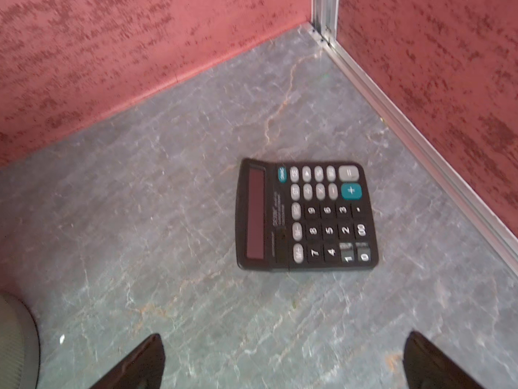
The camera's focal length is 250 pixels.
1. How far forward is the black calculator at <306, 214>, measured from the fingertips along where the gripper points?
17.2 centimeters
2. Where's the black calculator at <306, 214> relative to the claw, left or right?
Right
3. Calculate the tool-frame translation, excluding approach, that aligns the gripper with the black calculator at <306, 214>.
2.6 centimeters to the right, 3.4 centimeters down
